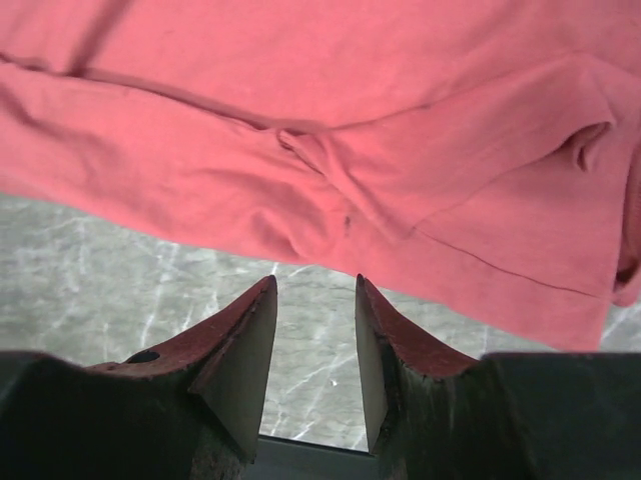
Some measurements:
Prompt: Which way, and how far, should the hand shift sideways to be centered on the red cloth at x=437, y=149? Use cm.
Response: 7.2 centimetres right

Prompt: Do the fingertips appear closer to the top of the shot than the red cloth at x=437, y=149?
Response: no

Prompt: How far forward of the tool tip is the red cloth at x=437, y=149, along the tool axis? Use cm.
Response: 11.8 centimetres

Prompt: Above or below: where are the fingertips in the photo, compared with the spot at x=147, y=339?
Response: above

